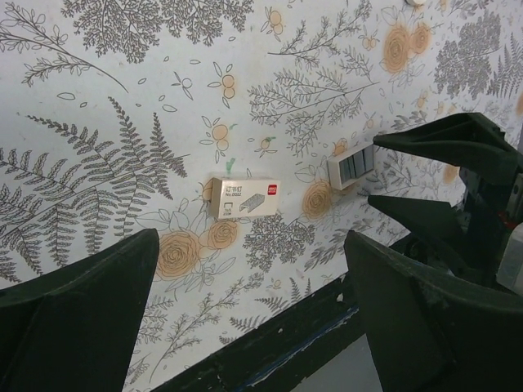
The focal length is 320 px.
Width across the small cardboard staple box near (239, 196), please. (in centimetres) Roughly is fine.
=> 3
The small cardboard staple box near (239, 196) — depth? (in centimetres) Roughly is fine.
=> 24
